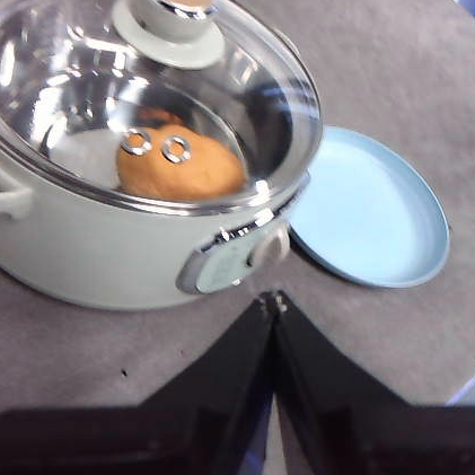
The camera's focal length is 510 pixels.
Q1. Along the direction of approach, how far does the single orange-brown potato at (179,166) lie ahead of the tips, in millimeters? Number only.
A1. 215

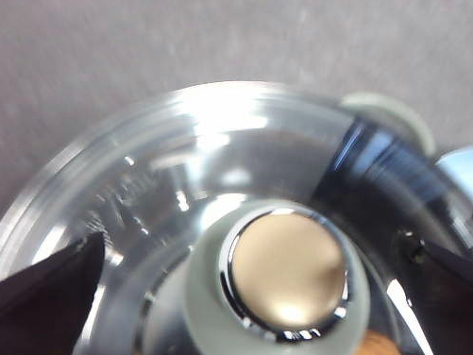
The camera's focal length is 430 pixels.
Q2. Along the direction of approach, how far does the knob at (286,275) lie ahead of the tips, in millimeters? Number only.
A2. 6

